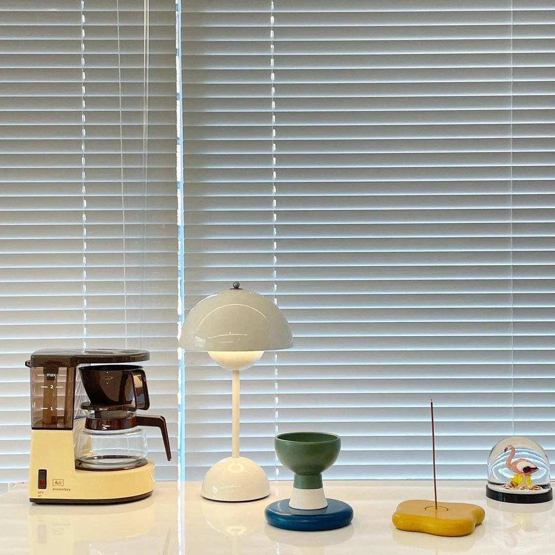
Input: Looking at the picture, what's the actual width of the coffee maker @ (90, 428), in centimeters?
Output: 21cm
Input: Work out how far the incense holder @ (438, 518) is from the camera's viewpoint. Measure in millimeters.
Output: 1264mm
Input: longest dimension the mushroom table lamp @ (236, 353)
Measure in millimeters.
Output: 301mm
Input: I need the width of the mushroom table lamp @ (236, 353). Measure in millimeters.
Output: 152mm
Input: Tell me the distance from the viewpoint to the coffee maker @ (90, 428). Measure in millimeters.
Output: 1412mm
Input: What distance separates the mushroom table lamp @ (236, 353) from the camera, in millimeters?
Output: 1432mm
